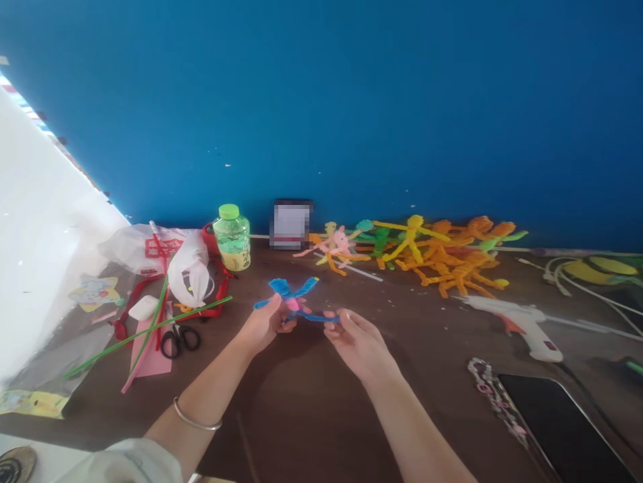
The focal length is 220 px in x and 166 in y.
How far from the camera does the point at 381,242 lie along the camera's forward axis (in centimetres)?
54.0

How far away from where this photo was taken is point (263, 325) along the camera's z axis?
0.302 m

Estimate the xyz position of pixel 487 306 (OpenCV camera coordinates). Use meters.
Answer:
(0.270, 0.151, 0.511)

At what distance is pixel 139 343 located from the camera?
278 millimetres

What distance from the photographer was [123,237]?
1.122ft

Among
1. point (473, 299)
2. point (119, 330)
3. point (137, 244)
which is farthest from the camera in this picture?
point (473, 299)

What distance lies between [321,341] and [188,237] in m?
0.330

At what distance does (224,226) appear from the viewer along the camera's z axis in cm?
31.8

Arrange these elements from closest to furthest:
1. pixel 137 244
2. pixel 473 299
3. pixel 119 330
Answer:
pixel 119 330, pixel 137 244, pixel 473 299

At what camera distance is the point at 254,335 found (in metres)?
0.295

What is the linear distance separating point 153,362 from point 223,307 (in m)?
0.155

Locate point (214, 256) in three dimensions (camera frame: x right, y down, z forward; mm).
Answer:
(-227, 45, 435)

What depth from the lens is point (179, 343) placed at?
1.006 ft

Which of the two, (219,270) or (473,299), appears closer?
(219,270)

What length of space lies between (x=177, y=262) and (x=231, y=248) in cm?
10.0

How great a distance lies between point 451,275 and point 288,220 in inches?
15.40

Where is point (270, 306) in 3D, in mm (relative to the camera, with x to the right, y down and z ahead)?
(-69, 124, 305)

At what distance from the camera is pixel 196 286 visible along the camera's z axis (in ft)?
1.189

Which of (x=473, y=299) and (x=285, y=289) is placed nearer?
(x=285, y=289)

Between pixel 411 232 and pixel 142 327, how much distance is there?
0.569 meters

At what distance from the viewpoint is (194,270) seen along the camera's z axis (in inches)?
14.70

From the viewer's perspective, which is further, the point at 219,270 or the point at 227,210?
the point at 219,270

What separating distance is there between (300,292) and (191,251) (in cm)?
22.1
